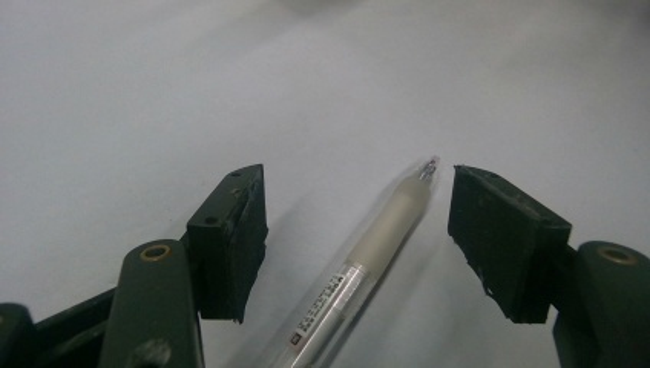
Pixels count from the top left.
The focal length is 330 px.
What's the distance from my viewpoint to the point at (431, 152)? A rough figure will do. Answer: Approx. 5 inches.
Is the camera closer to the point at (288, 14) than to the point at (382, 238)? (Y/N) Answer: N.
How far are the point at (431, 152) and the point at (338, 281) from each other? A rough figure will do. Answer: Approx. 3 inches.
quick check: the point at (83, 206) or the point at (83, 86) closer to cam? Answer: The point at (83, 206).
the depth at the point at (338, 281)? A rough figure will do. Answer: Approx. 4 inches.
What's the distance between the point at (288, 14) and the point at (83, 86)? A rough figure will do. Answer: Approx. 4 inches.
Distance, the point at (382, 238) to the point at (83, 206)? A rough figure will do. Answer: Approx. 4 inches.
